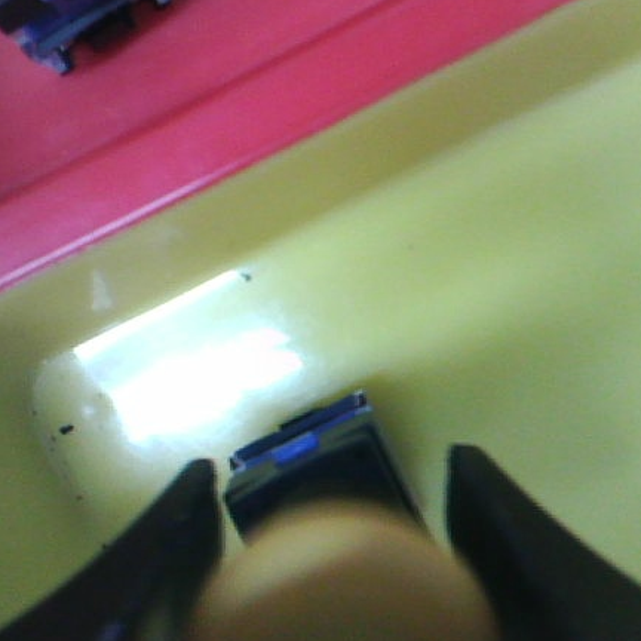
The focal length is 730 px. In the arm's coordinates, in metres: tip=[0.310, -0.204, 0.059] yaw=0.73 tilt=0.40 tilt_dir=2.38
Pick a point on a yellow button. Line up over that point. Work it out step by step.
Yellow button: at (340, 594)
Spot straight below the gripper: (345, 511)
Gap right in the image ≈ 0.000 m
Gap up in the image ≈ -0.003 m
Image right, in the arm's axes = (cos(yaw), sin(yaw)) = (cos(0.73), sin(0.73)) = (0.745, 0.667)
Image up, in the arm's axes = (-sin(yaw), cos(yaw)) = (-0.667, 0.745)
Move = gap right × image right + gap up × image up = 0.000 × (0.745, 0.667) + (-0.003) × (-0.667, 0.745) = (0.002, -0.002) m
Goal = tip + move = (0.310, -0.204) + (0.002, -0.002) = (0.312, -0.206) m
Length of the move = √(0.002² + (-0.002)²) = 0.003 m
Already lined up (within 0.02 m)? 0.003 < 0.02, so yes
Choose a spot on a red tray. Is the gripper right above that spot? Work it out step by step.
Red tray: at (155, 137)
Spot straight below the gripper: (345, 511)
Gap right in the image ≈ -0.033 m
Gap up in the image ≈ 0.065 m
Image right, in the arm's axes = (cos(yaw), sin(yaw)) = (cos(0.73), sin(0.73)) = (0.745, 0.667)
Image up, in the arm's axes = (-sin(yaw), cos(yaw)) = (-0.667, 0.745)
Move = gap right × image right + gap up × image up = -0.033 × (0.745, 0.667) + 0.065 × (-0.667, 0.745) = (-0.068, 0.026) m
Goal = tip + move = (0.310, -0.204) + (-0.068, 0.026) = (0.242, -0.178) m
Length of the move = √((-0.068)² + 0.026²) = 0.073 m
Lined up (within 0.02 m)? 0.073 ≥ 0.02, so no
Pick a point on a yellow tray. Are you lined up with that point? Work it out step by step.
Yellow tray: at (567, 270)
Spot straight below the gripper: (345, 511)
Gap right in the image ≈ 0.049 m
Gap up in the image ≈ 0.041 m
Image right, in the arm's axes = (cos(yaw), sin(yaw)) = (cos(0.73), sin(0.73)) = (0.745, 0.667)
Image up, in the arm's axes = (-sin(yaw), cos(yaw)) = (-0.667, 0.745)
Move = gap right × image right + gap up × image up = 0.049 × (0.745, 0.667) + 0.041 × (-0.667, 0.745) = (0.009, 0.063) m
Goal = tip + move = (0.310, -0.204) + (0.009, 0.063) = (0.319, -0.141) m
Length of the move = √(0.009² + 0.063²) = 0.064 m
Lined up (within 0.02 m)? 0.064 ≥ 0.02, so no
